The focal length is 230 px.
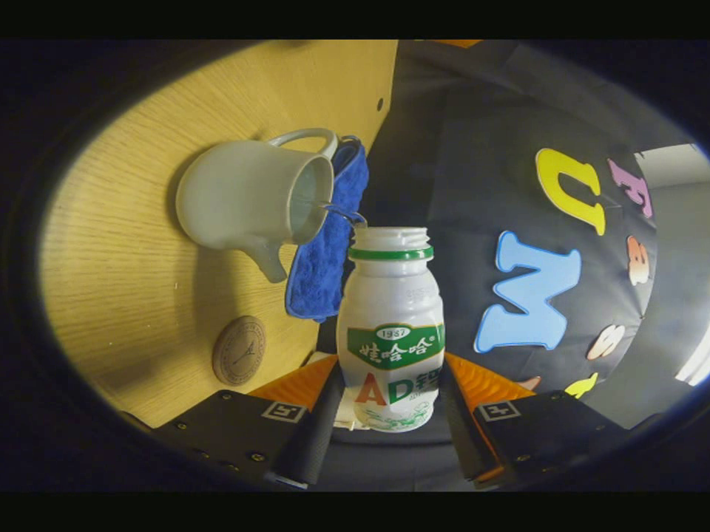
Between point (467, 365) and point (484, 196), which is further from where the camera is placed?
point (484, 196)

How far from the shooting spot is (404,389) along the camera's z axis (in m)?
0.099

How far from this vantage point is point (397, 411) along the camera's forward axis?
0.334 ft

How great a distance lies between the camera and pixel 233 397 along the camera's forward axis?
0.223ft

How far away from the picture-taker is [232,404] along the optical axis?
0.062 meters

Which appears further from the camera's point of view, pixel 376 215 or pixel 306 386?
pixel 376 215

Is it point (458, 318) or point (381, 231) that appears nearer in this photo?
point (381, 231)

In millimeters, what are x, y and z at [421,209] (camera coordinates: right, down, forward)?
(140, -142, 459)

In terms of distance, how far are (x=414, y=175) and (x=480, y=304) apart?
37.2 cm

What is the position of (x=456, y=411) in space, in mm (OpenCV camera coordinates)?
(45, 76, 73)

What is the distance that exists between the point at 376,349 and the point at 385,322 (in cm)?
1.6

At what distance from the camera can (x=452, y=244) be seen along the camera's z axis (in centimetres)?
44.9

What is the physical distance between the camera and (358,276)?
0.105m

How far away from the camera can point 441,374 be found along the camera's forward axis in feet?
0.364

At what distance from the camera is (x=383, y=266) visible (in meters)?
0.097

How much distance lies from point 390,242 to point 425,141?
54.1 centimetres

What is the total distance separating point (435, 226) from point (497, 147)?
36.3cm
